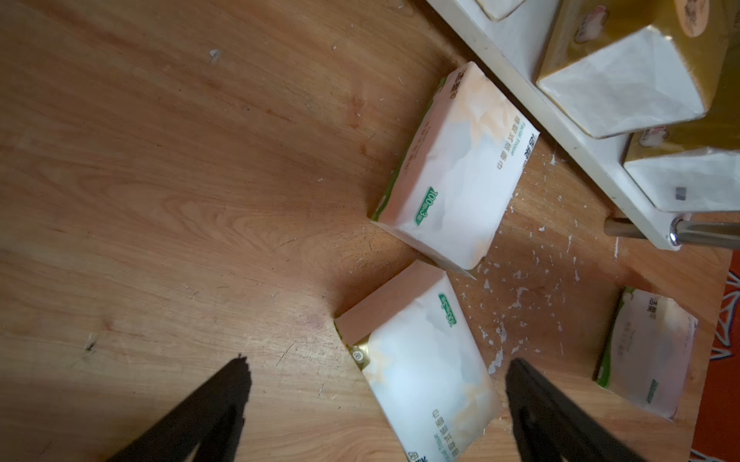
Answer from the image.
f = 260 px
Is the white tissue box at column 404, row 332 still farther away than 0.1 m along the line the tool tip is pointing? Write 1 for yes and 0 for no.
0
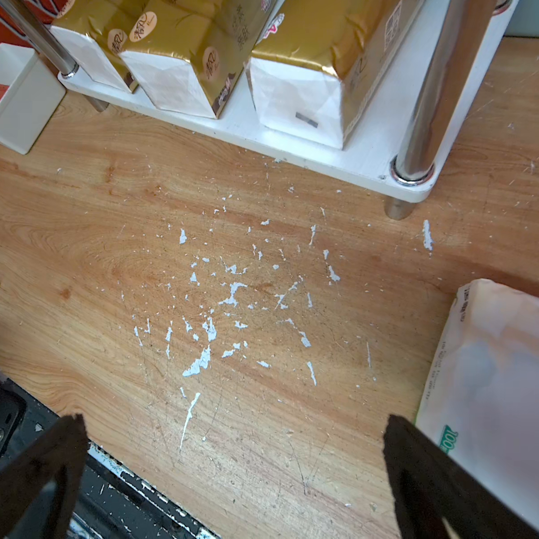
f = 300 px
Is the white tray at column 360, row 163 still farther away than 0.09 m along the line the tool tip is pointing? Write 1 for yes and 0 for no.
1
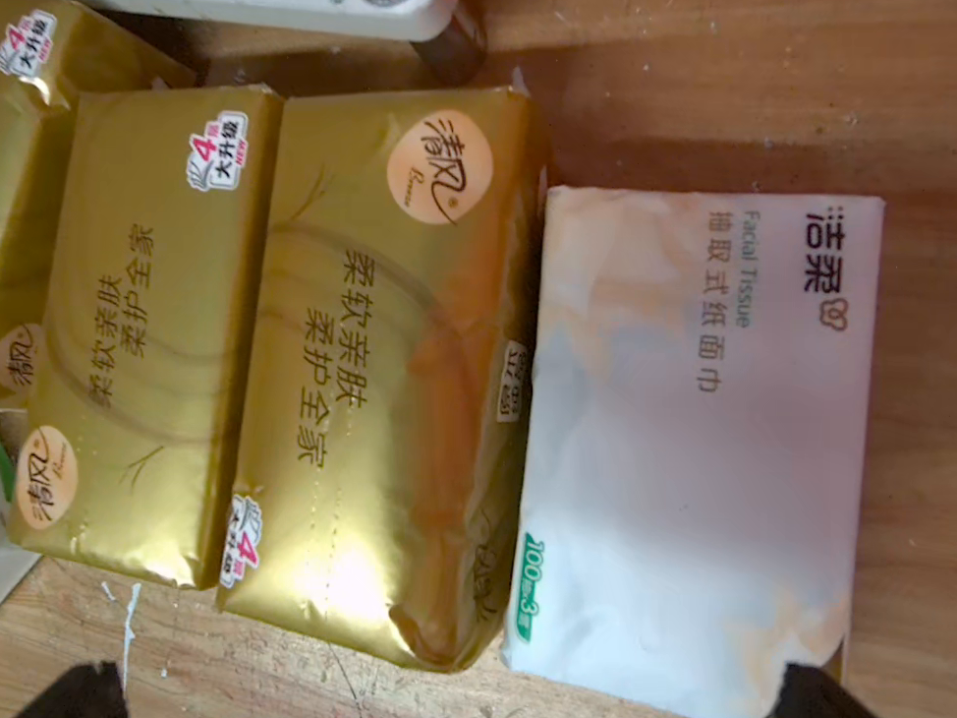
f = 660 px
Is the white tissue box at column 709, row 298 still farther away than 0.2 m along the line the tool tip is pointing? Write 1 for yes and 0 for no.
0
